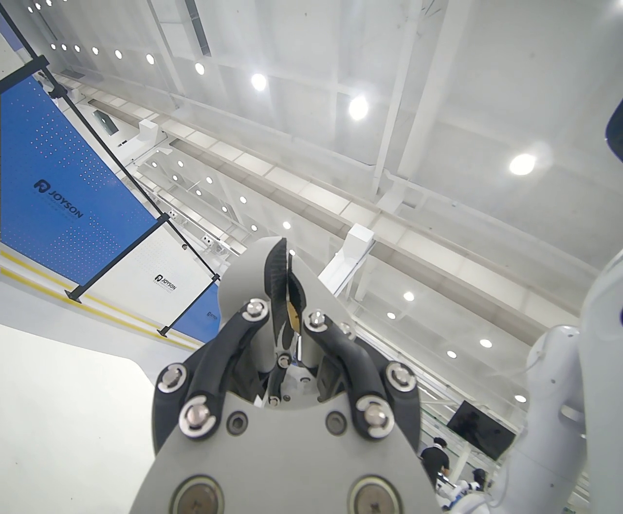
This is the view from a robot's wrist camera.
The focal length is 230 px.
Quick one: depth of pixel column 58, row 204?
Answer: 163.6 centimeters, roughly.
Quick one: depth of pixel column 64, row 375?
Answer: 37.8 centimeters, roughly.
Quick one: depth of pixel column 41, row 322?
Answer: 139.0 centimeters, roughly.
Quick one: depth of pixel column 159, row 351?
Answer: 267.0 centimeters, roughly.
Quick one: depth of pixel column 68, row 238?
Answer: 180.6 centimeters, roughly.
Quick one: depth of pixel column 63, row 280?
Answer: 192.1 centimeters, roughly.
